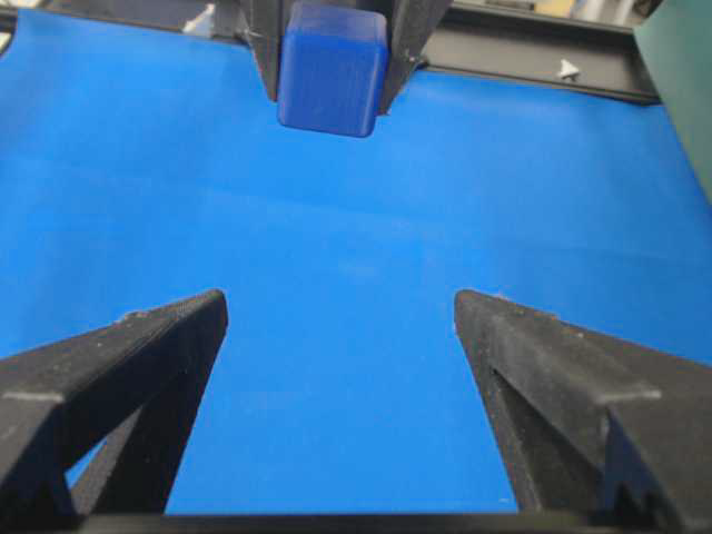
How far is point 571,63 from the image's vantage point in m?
0.810

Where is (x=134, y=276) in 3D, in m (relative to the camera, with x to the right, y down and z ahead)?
(-0.149, 0.000, 0.496)

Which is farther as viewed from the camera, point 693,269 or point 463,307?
point 693,269

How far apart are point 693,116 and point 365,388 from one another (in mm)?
470

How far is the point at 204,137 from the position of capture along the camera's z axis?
623 mm

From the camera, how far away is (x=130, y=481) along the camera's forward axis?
0.118 metres

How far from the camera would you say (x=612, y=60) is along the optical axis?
836mm

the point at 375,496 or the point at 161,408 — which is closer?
the point at 161,408

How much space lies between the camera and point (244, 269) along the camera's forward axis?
519 millimetres

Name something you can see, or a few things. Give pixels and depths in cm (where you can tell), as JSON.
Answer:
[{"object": "black rail", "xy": [535, 51], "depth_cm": 81.8}, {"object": "block", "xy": [332, 69]}]

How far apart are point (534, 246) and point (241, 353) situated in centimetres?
26.1

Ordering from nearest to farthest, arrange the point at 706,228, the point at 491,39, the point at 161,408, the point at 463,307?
the point at 161,408 < the point at 463,307 < the point at 706,228 < the point at 491,39

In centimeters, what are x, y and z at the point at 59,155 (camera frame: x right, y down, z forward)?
(-23.2, -9.6, 57.4)

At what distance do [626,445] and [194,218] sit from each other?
49.3 centimetres

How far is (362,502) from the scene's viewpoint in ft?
1.338

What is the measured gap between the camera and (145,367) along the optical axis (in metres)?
0.109

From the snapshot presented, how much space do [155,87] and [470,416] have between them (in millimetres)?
419

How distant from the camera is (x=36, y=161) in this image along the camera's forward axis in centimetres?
56.4
